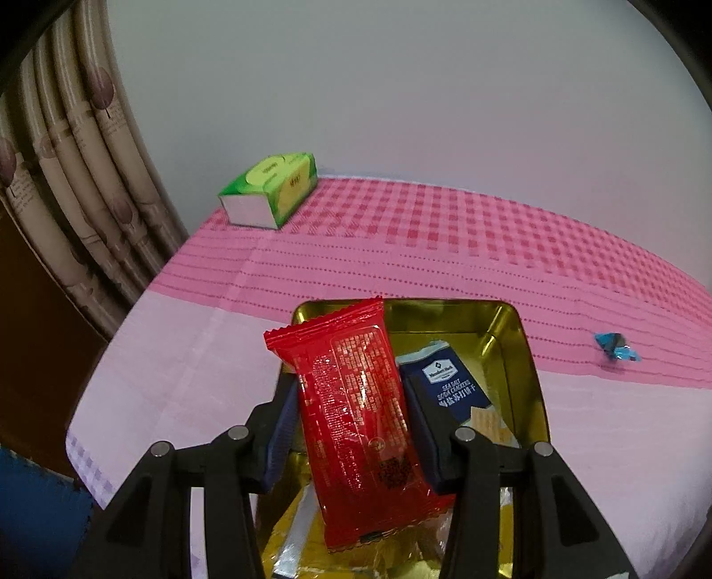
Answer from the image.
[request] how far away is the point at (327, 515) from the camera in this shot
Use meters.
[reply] 0.086 m.
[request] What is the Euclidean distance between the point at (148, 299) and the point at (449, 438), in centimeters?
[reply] 39.6 cm.
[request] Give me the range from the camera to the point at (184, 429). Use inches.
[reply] 7.8 in.
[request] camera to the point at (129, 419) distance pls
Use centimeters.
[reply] 20.1 cm.
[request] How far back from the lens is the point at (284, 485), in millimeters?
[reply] 155 mm.
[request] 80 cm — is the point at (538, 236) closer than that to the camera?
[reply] Yes.
